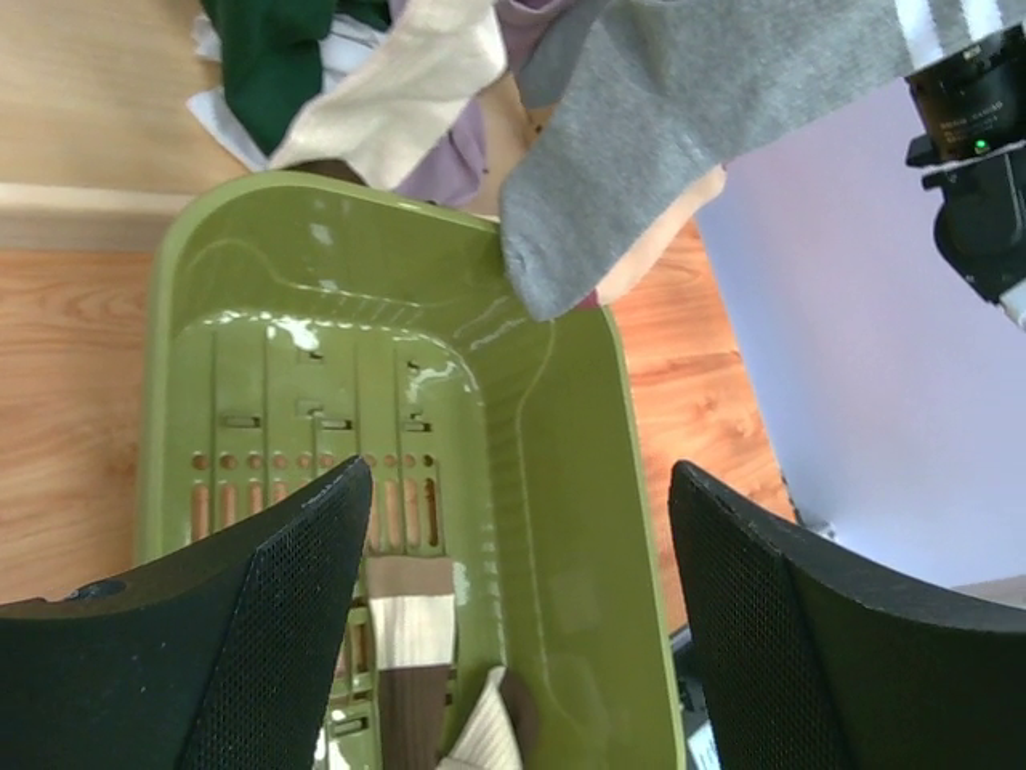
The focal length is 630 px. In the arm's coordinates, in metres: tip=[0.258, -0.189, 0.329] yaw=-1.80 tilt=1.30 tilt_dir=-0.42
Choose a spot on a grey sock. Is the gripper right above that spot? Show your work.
Grey sock: pixel (682, 87)
Where the gripper would land: (226, 571)
Error right in the image ≈ 0.090 m
Error up in the image ≈ 0.188 m
Image right, in the arm's axes = (cos(yaw), sin(yaw)) = (cos(-1.80), sin(-1.80)) = (-0.227, -0.974)
Image up, in the arm's axes = (-sin(yaw), cos(yaw)) = (0.974, -0.227)
Move = error right * image right + error up * image up = 0.090 * (-0.227, -0.974) + 0.188 * (0.974, -0.227) = (0.163, -0.130) m
Target = tip + move = (0.258, -0.189) + (0.163, -0.130) = (0.421, -0.319) m
Distance to move = sqrt(0.163^2 + (-0.130)^2) = 0.208 m
Lined up (within 0.02 m)? 0.208 >= 0.02, so no
